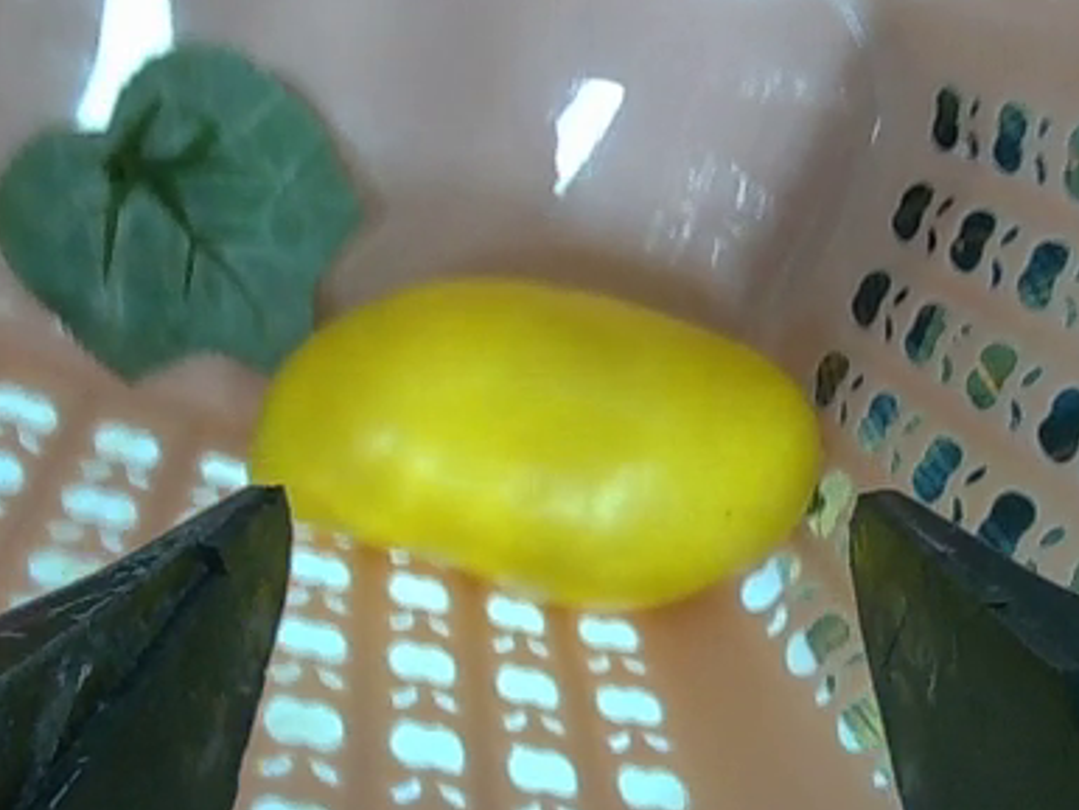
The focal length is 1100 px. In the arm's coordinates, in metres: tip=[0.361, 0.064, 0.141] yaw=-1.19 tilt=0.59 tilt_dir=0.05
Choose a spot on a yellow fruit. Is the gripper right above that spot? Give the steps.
Yellow fruit: at (578, 447)
Going straight down, the gripper lands at: (497, 326)
Offset right in the picture ~ 0.014 m
Offset up in the picture ~ -0.023 m
Picture right, in the arm's axes = (cos(yaw), sin(yaw)) = (cos(-1.19), sin(-1.19)) = (0.372, -0.928)
Picture up, in the arm's axes = (-sin(yaw), cos(yaw)) = (0.928, 0.372)
Move = offset right * picture right + offset up * picture up = 0.014 * (0.372, -0.928) + (-0.023) * (0.928, 0.372) = (-0.016, -0.022) m
Target = tip + move = (0.361, 0.064) + (-0.016, -0.022) = (0.345, 0.042) m
Distance to move = sqrt((-0.016)**2 + (-0.022)**2) = 0.027 m
Lined up (within 0.02 m)? 0.027 >= 0.02, so no
